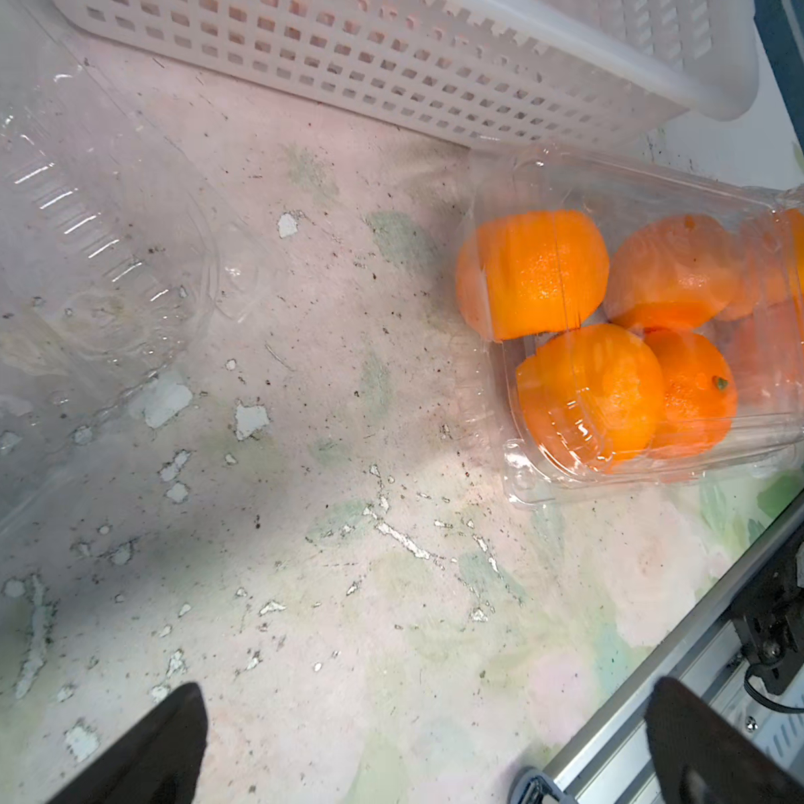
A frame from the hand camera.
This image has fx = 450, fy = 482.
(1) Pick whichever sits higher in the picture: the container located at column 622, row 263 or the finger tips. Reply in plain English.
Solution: In the picture, the container located at column 622, row 263 appears higher than the finger tips.
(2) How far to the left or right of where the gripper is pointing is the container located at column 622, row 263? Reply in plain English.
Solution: It comes to 101 millimetres to the right.
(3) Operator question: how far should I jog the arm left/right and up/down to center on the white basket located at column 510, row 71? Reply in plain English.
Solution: Approximately 39 millimetres to the right and 132 millimetres up.
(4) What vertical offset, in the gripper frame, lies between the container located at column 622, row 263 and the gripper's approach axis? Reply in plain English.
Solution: Move 54 millimetres up.
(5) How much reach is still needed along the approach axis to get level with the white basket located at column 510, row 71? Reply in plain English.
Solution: Approx. 192 millimetres.
